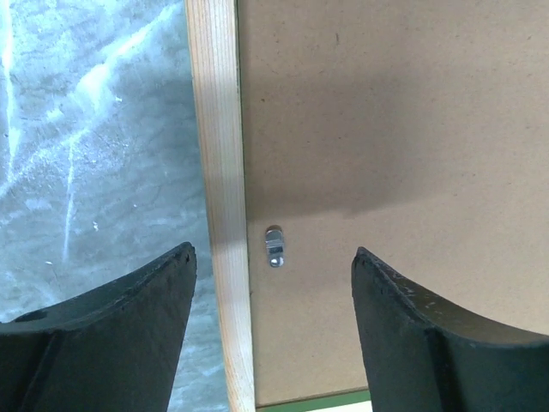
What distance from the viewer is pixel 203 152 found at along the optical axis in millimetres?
145

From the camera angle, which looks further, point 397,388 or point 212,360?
point 212,360

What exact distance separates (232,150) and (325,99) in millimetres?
42

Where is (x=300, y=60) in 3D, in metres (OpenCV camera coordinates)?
(0.010, -0.054, 0.136)

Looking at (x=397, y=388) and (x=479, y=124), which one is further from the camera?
(x=479, y=124)

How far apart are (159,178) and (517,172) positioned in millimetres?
164

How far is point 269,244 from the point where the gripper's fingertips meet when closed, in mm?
25

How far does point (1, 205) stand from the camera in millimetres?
152

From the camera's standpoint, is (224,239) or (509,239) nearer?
(224,239)

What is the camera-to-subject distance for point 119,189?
0.16m

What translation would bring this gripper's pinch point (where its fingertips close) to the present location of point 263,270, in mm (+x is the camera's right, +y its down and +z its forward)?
(-5, 14, 34)

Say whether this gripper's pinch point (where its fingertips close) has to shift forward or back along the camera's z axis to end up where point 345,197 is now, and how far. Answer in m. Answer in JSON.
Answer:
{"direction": "forward", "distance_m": 0.020}

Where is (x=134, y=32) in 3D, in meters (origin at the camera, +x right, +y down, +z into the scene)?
(-0.048, -0.059, 0.127)

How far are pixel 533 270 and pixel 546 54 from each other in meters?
0.12

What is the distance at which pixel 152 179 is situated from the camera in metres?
0.16

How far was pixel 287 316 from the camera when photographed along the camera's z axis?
201mm

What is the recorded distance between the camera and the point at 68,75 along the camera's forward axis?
0.429 ft

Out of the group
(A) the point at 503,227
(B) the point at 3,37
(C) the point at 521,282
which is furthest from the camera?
(C) the point at 521,282

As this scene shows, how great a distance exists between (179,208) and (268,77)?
2.67 inches

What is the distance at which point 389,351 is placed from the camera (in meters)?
0.09

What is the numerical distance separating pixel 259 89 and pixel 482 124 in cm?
9.8

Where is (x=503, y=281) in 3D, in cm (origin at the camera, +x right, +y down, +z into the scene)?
(13.4, 4.4, 20.9)

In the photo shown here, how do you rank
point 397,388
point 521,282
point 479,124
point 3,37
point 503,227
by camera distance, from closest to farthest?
point 397,388
point 3,37
point 479,124
point 503,227
point 521,282

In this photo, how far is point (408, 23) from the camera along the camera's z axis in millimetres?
135

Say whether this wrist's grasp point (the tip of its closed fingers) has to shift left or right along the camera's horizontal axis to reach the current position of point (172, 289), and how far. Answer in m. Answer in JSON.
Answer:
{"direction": "left", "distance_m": 0.032}

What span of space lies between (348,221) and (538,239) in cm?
11.0

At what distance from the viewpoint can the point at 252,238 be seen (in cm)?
17.2
